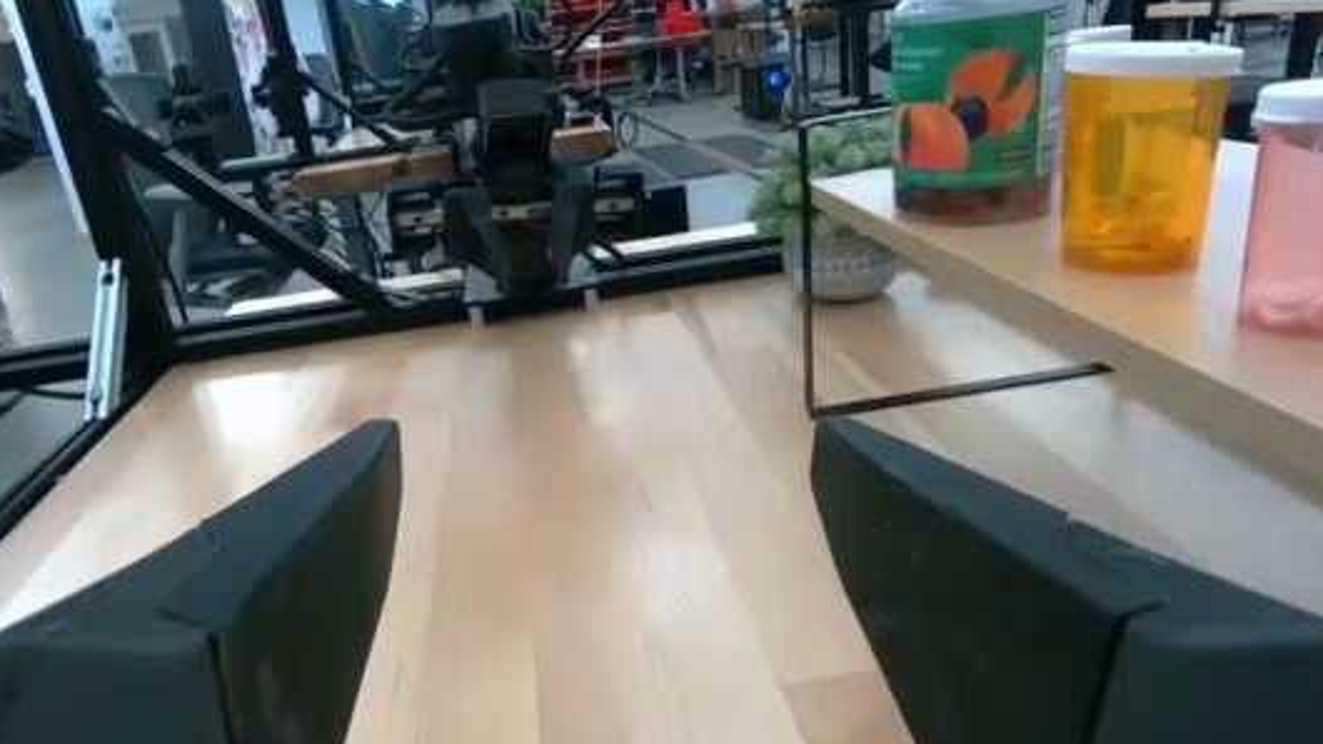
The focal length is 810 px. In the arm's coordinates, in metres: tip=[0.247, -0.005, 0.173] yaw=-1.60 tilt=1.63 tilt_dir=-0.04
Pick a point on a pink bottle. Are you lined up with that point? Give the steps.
Pink bottle: at (1296, 245)
Going straight down, the gripper lands: below the image
Error right in the image ≈ 0.176 m
Error up in the image ≈ 0.101 m
Image right, in the arm's axes = (cos(yaw), sin(yaw)) = (cos(-1.60), sin(-1.60)) = (-0.029, -1.000)
Image up, in the arm's axes = (-sin(yaw), cos(yaw)) = (1.000, -0.029)
Move = error right · image right + error up · image up = 0.176 · (-0.029, -1.000) + 0.101 · (1.000, -0.029) = (0.096, -0.179) m
Goal = tip + move = (0.247, -0.005) + (0.096, -0.179) = (0.343, -0.184) m
Distance to move = √(0.096² + (-0.179)²) = 0.203 m
Lined up (within 0.02 m)? 0.203 ≥ 0.02, so no
